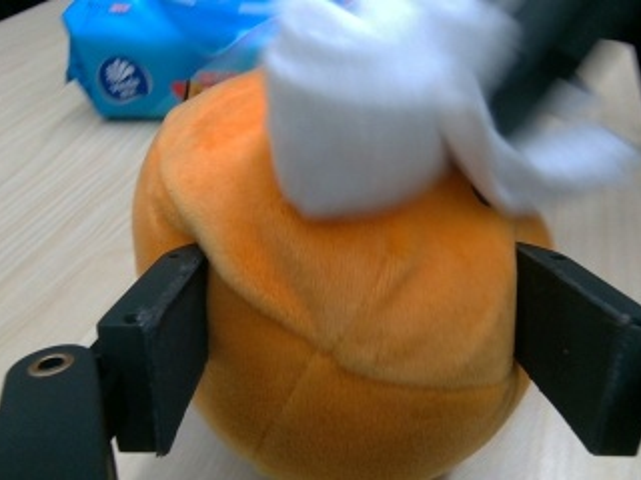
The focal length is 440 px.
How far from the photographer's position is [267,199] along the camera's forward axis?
79mm

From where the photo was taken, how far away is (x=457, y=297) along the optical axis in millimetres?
77

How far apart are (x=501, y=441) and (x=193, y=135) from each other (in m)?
0.13

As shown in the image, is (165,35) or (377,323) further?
(165,35)

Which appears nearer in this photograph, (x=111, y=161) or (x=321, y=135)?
(x=321, y=135)

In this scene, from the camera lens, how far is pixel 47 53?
1.290 feet

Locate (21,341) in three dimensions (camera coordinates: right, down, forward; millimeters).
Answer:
(-124, 42, 178)

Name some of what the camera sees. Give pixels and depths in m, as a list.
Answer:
- blue wet wipes pack (159, 53): 0.256 m

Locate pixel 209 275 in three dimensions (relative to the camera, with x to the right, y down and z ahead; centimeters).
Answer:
(-2.2, 0.7, 8.5)

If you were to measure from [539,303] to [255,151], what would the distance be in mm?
61

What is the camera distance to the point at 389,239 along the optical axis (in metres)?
0.08

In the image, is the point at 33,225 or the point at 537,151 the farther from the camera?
the point at 33,225

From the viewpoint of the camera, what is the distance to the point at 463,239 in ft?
0.27

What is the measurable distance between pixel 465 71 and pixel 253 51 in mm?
199

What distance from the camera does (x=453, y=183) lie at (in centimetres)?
9.6

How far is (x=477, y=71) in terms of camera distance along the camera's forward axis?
0.256 ft

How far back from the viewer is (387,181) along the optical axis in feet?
0.24

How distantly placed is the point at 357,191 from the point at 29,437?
0.183 feet
